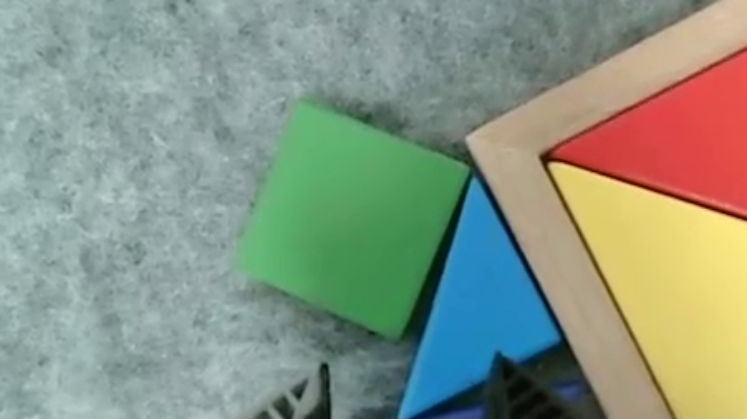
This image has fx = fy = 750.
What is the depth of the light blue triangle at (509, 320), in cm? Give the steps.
True size ≈ 2.5 cm
Edges: (432, 297), (559, 336)
Apparent size = √((559 − 432)² + (336 − 297)²) = 133 px
Depth = focal length × true size / apparent size = 750 × 2.5 / 133 = 14.1 cm
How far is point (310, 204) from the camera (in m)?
0.143
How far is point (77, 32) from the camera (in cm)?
15.9
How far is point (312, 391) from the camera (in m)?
0.117
